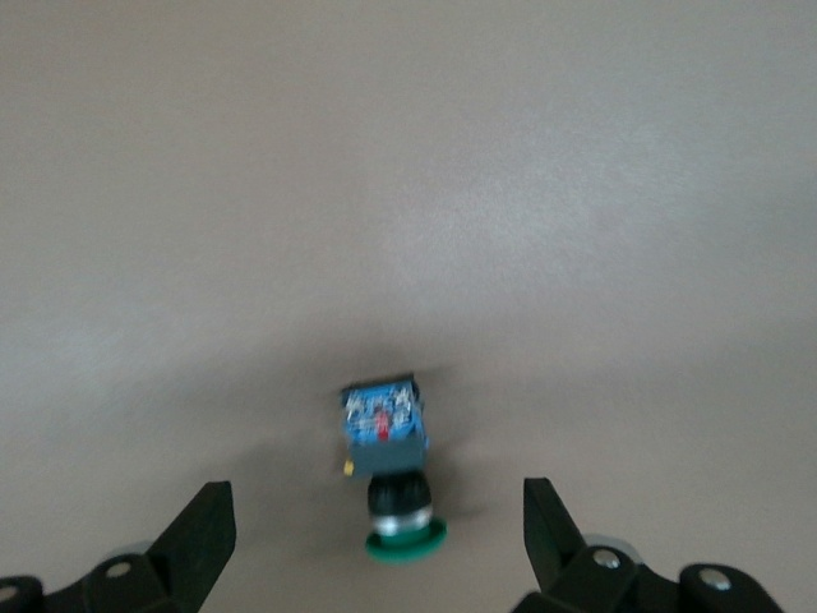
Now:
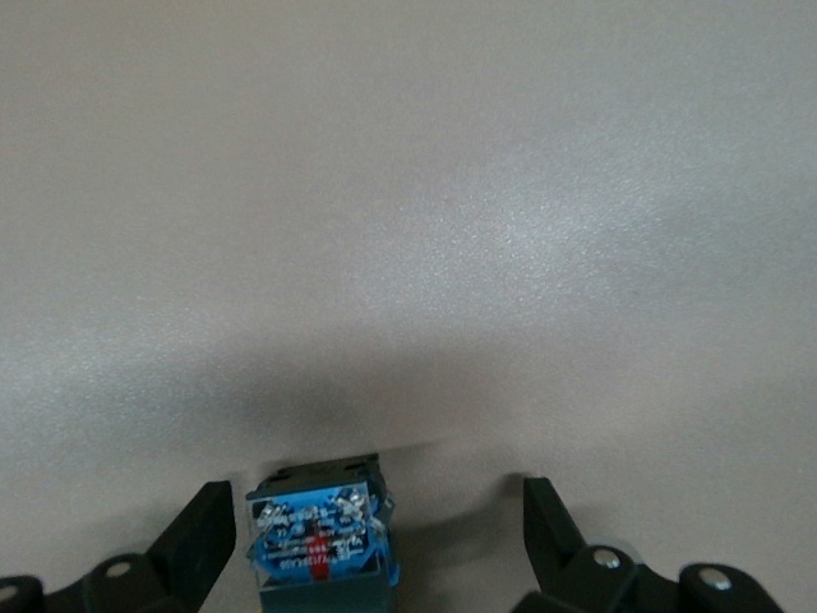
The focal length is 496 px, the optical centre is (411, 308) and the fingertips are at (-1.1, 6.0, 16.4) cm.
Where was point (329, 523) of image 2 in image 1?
[388, 409]
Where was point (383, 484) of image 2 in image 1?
[418, 390]
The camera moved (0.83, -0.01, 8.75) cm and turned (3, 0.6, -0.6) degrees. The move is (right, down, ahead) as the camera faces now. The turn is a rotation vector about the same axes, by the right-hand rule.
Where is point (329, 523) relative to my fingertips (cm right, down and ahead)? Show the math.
Match in image 1: (388, 409)
Lens distortion: small
With the camera's turn undone = (388, 409) rotated by (-3, -0.6, 0.6) degrees = (381, 436)
Shift in y = 436 − 523 = -87 px
Pixels from centre = 436 − 308 = 128 px
Depth = (focal length × move down − pixels from centre × move ahead) / shift = (496 × (-0.01) − 128 × 8.75) / (-87) = (-4.96 − 1120) / (-87) = -1124.96 / (-87) = 12.9 cm
Right of the camera = (x − centre x) × depth / focal length = (329 − 411) × 12.9 / 496 = -2.1 cm
Down from the camera = (y − centre y) × depth / focal length = (523 − 308) × 12.9 / 496 = 5.6 cm
From the fingertips = (right, down, depth) − fingertips = (-2.1, 5.6, 12.9) − (-1.1, 6.0, 16.4) = (-1.0, -0.4, -3.5) cm
Would the fingertips close on that exact spot? maybe
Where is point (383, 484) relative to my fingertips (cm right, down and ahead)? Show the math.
Match in image 1: (418, 390)
Lens distortion: small
With the camera's turn undone = (418, 390) rotated by (-3, -0.6, 0.6) degrees = (412, 417)
Shift in y = 417 − 484 = -67 px
Pixels from centre = 417 − 308 = 109 px
Depth = (focal length × move down − pixels from centre × move ahead) / shift = (496 × (-0.01) − 109 × 8.75) / (-67) = (-4.96 − 953.75) / (-67) = -958.71 / (-67) = 14.3 cm
Right of the camera = (x − centre x) × depth / focal length = (383 − 411) × 14.3 / 496 = -0.8 cm
Down from the camera = (y − centre y) × depth / focal length = (484 − 308) × 14.3 / 496 = 5.1 cm
From the fingertips = (right, down, depth) − fingertips = (-0.8, 5.1, 14.3) − (-1.1, 6.0, 16.4) = (0.3, -0.9, -2.1) cm
Would the fingertips close on that exact spot? maybe
